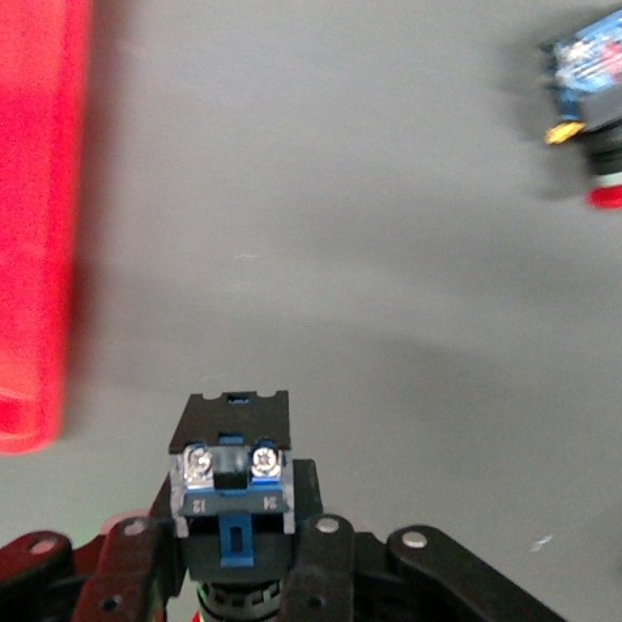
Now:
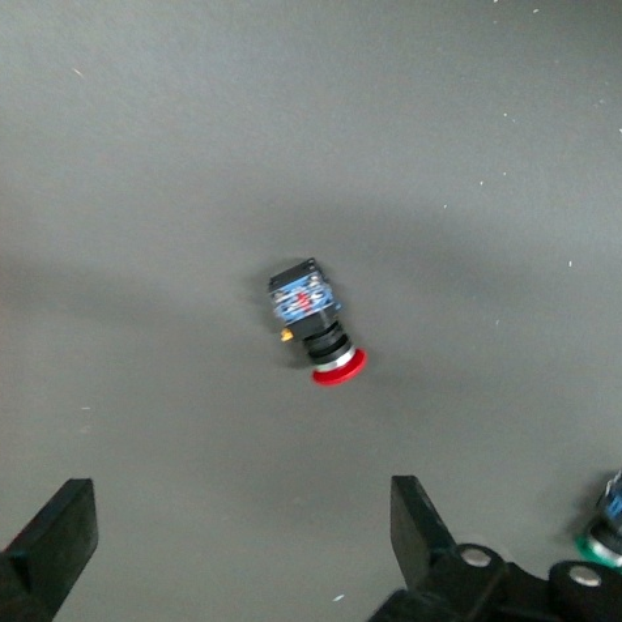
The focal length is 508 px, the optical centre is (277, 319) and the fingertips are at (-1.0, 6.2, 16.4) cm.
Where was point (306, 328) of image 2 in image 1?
[606, 107]
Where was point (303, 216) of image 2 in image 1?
out of view
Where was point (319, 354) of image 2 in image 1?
[612, 156]
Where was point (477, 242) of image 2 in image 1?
out of view
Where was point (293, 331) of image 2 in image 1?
[582, 114]
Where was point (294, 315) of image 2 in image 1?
[593, 82]
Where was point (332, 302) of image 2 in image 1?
out of view
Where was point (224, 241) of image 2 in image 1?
out of view
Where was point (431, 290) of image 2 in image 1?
out of view
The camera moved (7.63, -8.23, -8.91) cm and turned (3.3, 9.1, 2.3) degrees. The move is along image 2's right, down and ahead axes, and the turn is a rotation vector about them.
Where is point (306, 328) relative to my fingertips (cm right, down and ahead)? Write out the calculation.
Same point in image 1: (606, 107)
Lens distortion: small
With the camera's turn undone = (606, 107) rotated by (-3.3, -9.1, -2.3) degrees = (489, 146)
Shift in x = 489 - 306 = 183 px
Pixels from centre = 489 - 277 = 212 px
Depth = (focal length × move right - pixels from centre × move ahead) / shift = (508 × 7.63 - 212 × (-8.91)) / 183 = (3876.04 - (-1888.92)) / 183 = 5764.96 / 183 = 31.5 cm
Right of the camera = (x - centre x) × depth / focal length = (306 - 277) × 31.5 / 508 = 1.8 cm
Down from the camera = (y - centre y) × depth / focal length = (328 - 319) × 31.5 / 508 = 0.6 cm
Offset = (right, down, depth) - fingertips = (1.8, 0.6, 31.5) - (-1.0, 6.2, 16.4) = (2.8, -5.6, 15.1) cm
Between the fingers? no
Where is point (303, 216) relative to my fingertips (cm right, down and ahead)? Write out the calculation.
Same point in image 1: out of view, so can't triangulate
Depth by eye ≈ 31.0 cm
Right of the camera = (x - centre x) × depth / focal length = (303 - 277) × 31.0 / 508 = 1.6 cm
Down from the camera = (y - centre y) × depth / focal length = (216 - 319) × 31.0 / 508 = -6.3 cm
Offset = (right, down, depth) - fingertips = (1.6, -6.3, 31.0) - (-1.0, 6.2, 16.4) = (2.6, -12.5, 14.6) cm
Between the fingers? no
